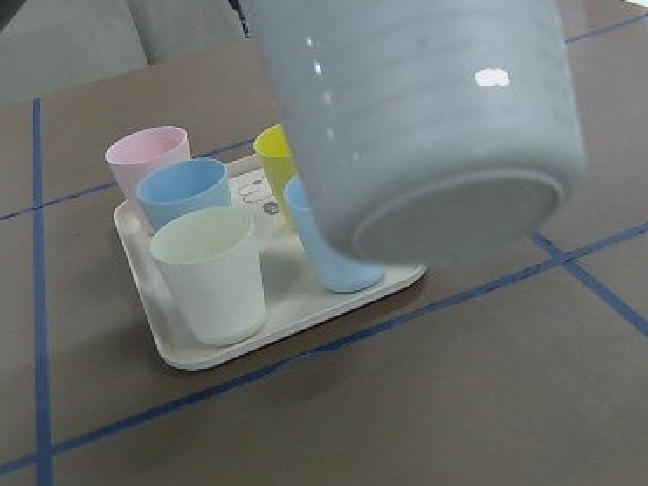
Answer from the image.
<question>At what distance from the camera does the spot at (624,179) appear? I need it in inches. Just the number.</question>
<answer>27.3</answer>
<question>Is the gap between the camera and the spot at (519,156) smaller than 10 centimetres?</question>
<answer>Nope</answer>
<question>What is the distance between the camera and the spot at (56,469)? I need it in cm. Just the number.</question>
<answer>53.6</answer>
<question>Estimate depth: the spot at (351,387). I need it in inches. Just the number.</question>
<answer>21.4</answer>
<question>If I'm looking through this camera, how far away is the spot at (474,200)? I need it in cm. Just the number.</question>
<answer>23.6</answer>
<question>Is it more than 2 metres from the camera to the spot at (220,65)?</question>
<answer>Nope</answer>
